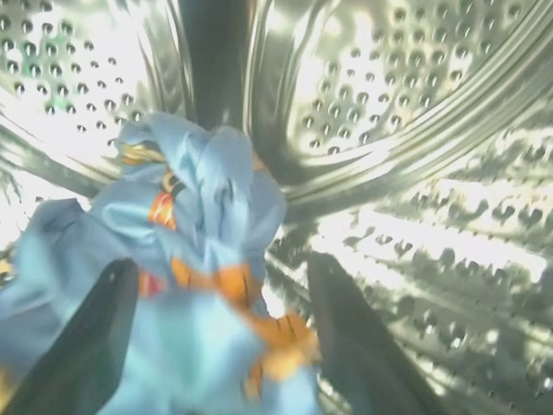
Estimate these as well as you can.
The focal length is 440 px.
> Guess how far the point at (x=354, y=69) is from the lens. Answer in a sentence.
Measured from the camera, the point at (x=354, y=69) is 32.2cm away.
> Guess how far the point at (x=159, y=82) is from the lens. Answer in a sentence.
Measured from the camera, the point at (x=159, y=82) is 31.5cm away.
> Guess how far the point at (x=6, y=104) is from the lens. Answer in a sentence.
Measured from the camera, the point at (x=6, y=104) is 31.6cm away.
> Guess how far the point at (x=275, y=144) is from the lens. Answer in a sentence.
Measured from the camera, the point at (x=275, y=144) is 34.3cm away.
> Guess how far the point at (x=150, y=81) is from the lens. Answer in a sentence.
Measured from the camera, the point at (x=150, y=81) is 31.4cm away.
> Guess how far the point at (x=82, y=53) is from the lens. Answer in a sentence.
Measured from the camera, the point at (x=82, y=53) is 30.0cm away.
